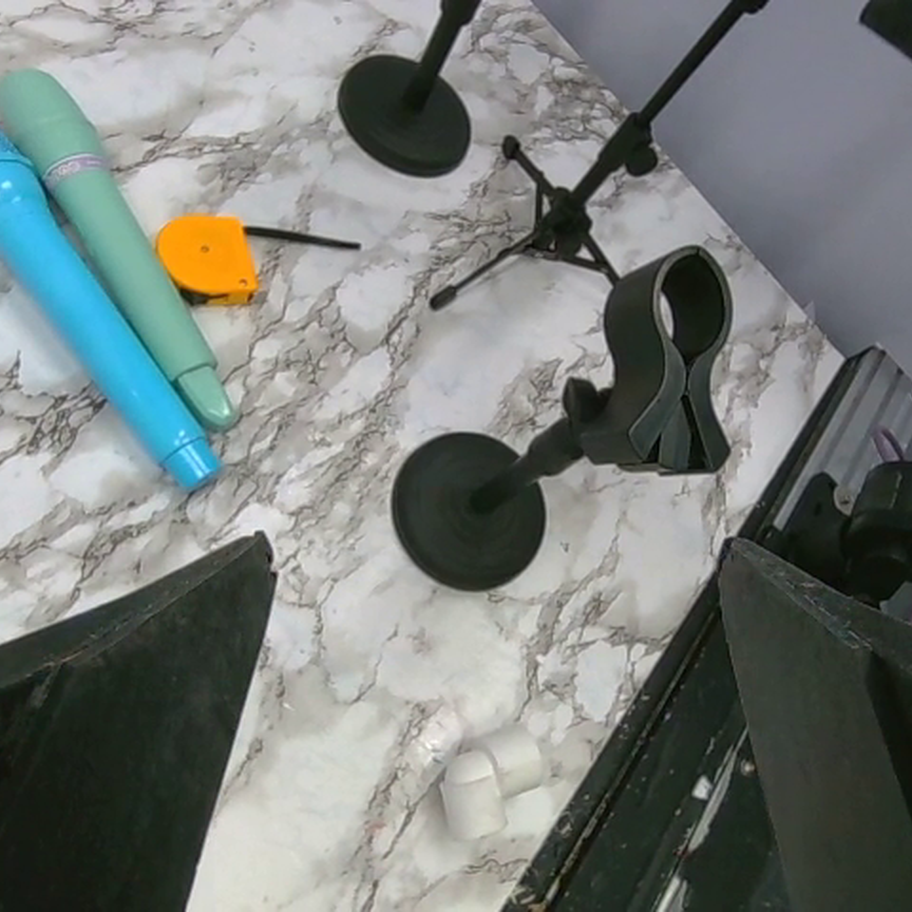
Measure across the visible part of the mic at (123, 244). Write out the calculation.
True span ≈ 23.5 cm
Edges: (14, 72), (234, 419)
Apparent span = √((234 - 14)² + (419 - 72)²) = 411 px
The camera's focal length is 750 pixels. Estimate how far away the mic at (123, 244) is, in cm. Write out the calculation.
Distance from the camera = focal length · true span / apparent span = 750 · 23.5 / 411 = 42.9 cm
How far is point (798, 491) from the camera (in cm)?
67.1
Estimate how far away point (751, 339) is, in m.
0.720
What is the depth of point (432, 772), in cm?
44.2
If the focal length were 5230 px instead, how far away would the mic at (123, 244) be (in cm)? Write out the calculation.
Distance from the camera = focal length · true span / apparent span = 5230 · 23.5 / 411 = 299.0 cm
